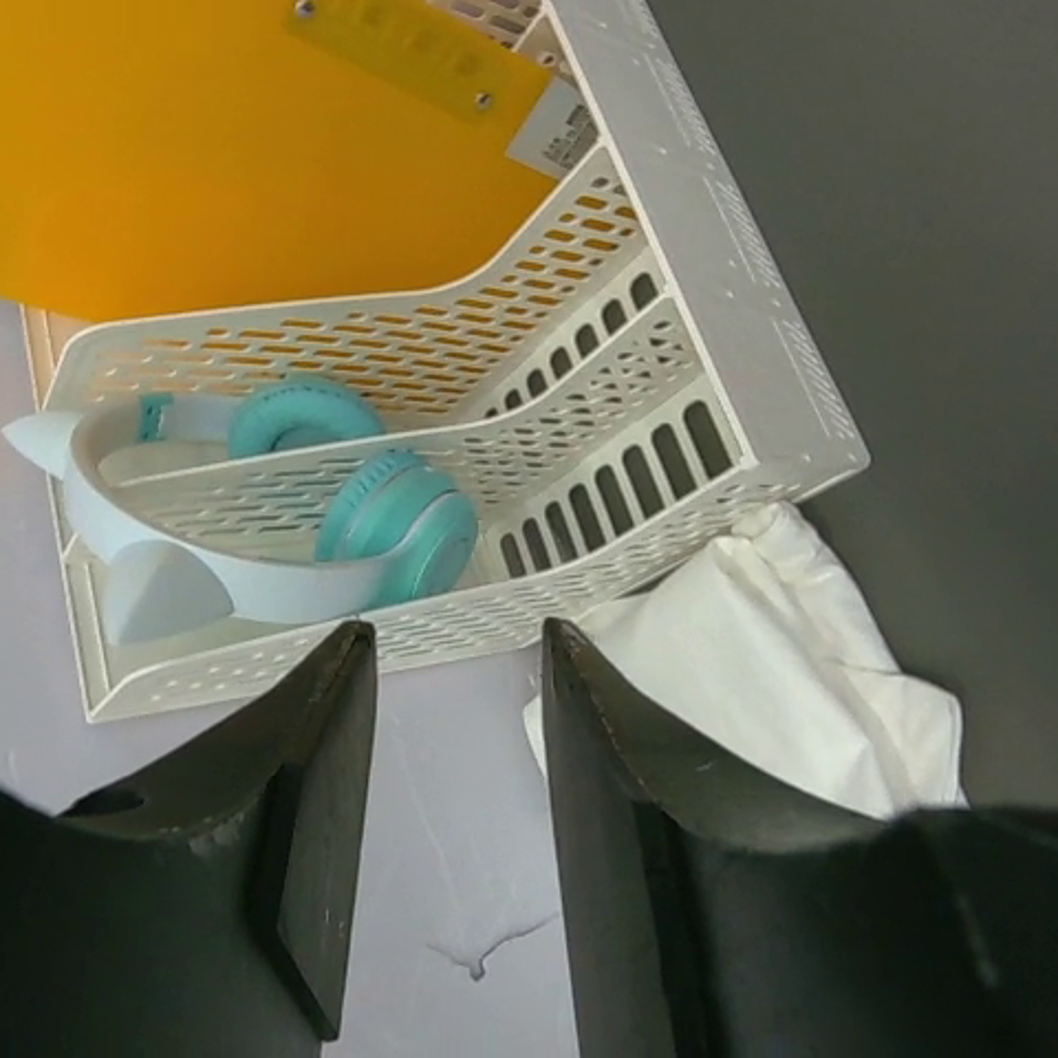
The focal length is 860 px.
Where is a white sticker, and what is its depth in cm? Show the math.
Pixel: (554, 137)
Edge pixels: (535, 168), (581, 98)
Span in pixels = √((581 - 535)² + (168 - 98)²) = 84 px
Physical span ≈ 3.7 cm
Depth = focal length × physical span / span in pixels = 860 × 3.7 / 84 = 37.9 cm
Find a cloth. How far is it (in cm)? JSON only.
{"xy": [759, 638], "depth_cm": 38.1}
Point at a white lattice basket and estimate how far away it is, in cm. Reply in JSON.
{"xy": [622, 386], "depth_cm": 42.7}
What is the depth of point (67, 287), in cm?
45.5
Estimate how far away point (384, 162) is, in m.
0.410
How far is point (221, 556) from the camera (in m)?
0.338
